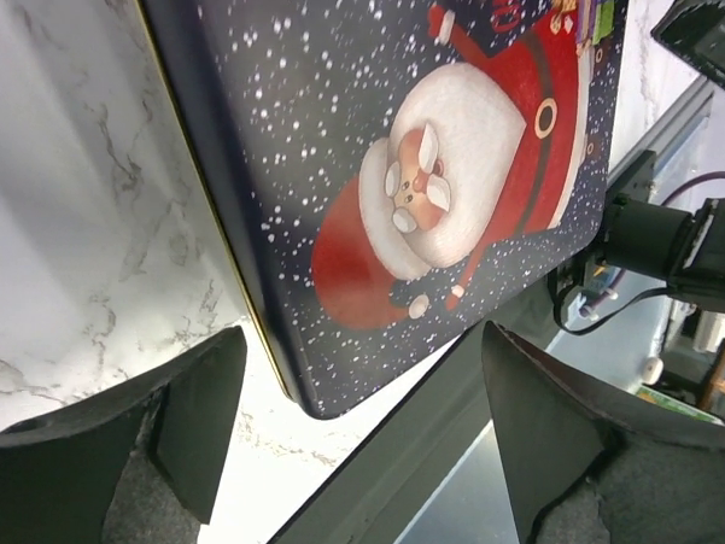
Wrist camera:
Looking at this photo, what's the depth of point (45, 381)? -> 14.4 centimetres.
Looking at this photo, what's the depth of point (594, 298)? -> 48.2 centimetres.
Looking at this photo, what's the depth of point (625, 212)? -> 41.2 centimetres.
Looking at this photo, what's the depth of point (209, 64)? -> 9.1 centimetres.
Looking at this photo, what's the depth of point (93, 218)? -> 13.9 centimetres.
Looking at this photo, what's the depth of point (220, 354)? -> 12.3 centimetres.
